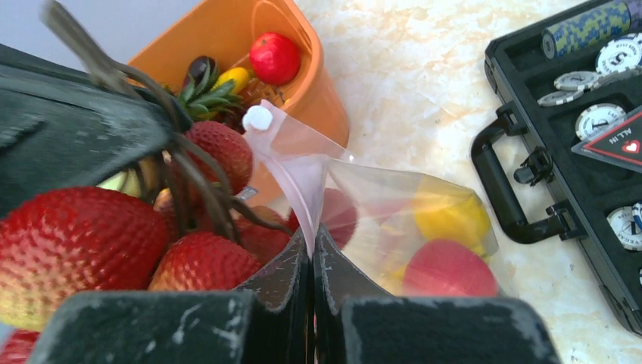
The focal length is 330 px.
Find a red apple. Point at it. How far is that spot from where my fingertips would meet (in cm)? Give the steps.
Where the fingertips would meet: at (312, 229), depth ≈ 14.9 cm
Red apple: at (275, 57), depth ≈ 49.2 cm
Forward = object depth - fingertip depth = 49.2 - 14.9 = 34.3 cm
Right of the fingertips ≈ -6.6 cm
Down from the fingertips ≈ -21.1 cm
Distance = √(forward² + right² + down²) = √(34.3² + (-6.6)² + (-21.1)²) = 40.8 cm
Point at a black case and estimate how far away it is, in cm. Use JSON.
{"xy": [593, 187], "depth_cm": 30.3}
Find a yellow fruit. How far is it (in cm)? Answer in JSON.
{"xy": [237, 73], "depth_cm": 51.5}
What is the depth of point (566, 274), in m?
0.322
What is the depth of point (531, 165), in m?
0.334
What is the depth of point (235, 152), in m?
0.139
